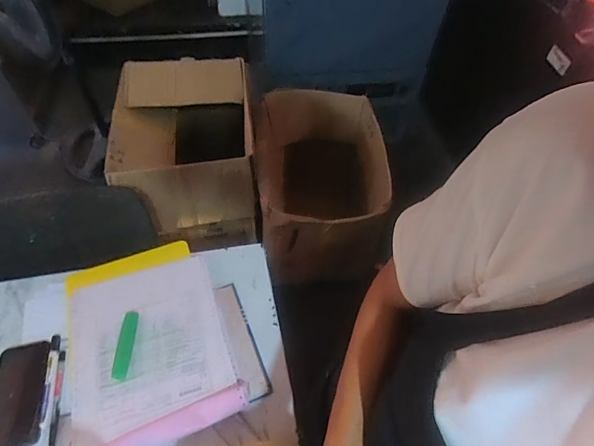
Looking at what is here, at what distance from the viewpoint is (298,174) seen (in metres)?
1.463

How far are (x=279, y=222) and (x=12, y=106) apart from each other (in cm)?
132.3

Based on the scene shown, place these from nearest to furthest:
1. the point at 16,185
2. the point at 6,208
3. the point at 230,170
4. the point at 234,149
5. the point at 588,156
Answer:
the point at 588,156 → the point at 6,208 → the point at 230,170 → the point at 234,149 → the point at 16,185

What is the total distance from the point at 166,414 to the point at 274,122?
3.508 feet

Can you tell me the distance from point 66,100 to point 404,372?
5.893ft

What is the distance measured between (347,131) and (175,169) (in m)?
0.702

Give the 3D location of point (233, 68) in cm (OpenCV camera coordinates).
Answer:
(-22.3, -54.6, 140.3)

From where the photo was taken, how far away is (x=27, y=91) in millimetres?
1616

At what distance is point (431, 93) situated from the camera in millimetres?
1638

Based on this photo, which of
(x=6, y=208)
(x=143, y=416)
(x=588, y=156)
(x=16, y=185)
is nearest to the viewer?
(x=588, y=156)

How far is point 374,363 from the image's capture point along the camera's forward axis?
0.351 meters

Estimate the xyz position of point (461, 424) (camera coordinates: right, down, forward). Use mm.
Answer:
(97, 119, 231)

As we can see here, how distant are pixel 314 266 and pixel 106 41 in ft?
5.651

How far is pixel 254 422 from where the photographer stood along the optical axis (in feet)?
2.073

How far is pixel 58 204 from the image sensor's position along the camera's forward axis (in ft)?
2.422

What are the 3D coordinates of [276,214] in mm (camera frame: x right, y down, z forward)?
(-57, -25, 1138)

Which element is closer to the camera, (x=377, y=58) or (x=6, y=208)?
(x=6, y=208)

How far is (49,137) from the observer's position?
1.835m

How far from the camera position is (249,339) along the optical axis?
2.306 ft

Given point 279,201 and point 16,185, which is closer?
point 279,201

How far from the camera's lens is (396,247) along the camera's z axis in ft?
1.114

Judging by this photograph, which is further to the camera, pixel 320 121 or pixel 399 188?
pixel 399 188

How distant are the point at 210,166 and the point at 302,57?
83.8 centimetres
